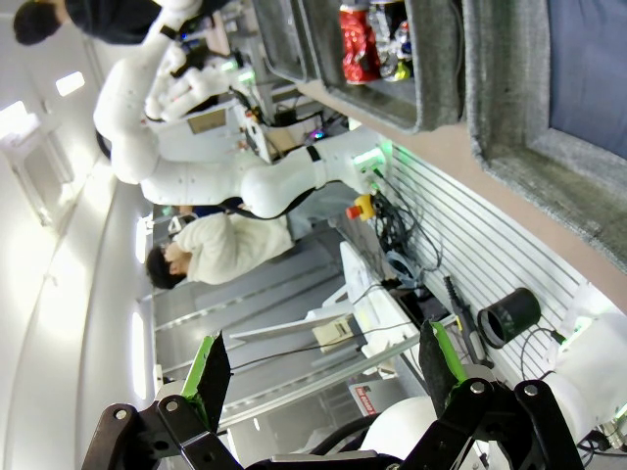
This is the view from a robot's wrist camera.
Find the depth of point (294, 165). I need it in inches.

~35.5 inches

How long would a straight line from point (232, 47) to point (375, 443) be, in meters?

~2.276 meters

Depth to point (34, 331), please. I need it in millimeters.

~1605 millimeters

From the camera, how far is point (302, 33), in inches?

~22.2 inches

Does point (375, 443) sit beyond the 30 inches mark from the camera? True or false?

false

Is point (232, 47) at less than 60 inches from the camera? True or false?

false

